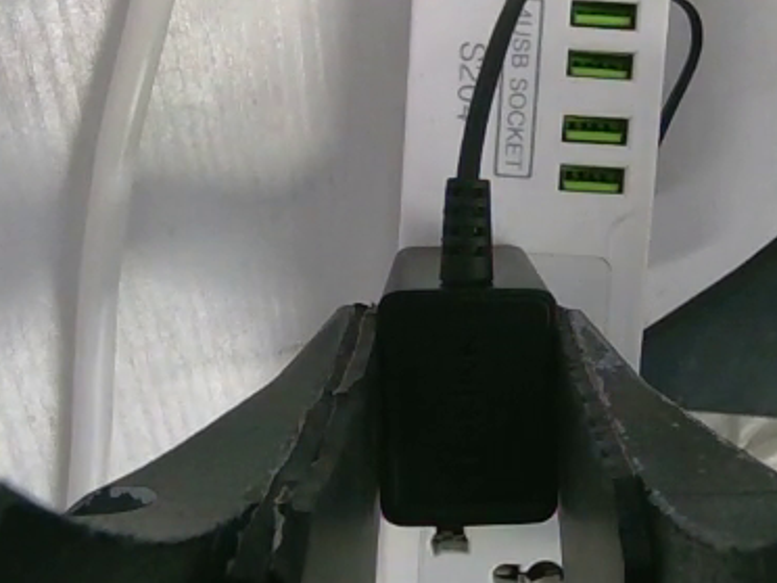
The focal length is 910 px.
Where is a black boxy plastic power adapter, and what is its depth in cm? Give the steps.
Position in the image: (466, 354)
Opposite edges: (465, 288), (471, 524)
Size in the image = sqrt((471 - 465)^2 + (524 - 288)^2) = 236 px
Physical size: about 3.4 cm
Depth = focal length * physical size / size in the image = 910 * 3.4 / 236 = 13.1 cm
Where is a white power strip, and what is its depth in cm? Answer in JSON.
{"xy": [571, 153], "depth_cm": 16.8}
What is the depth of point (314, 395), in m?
0.10
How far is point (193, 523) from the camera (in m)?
0.06
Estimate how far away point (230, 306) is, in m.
0.18
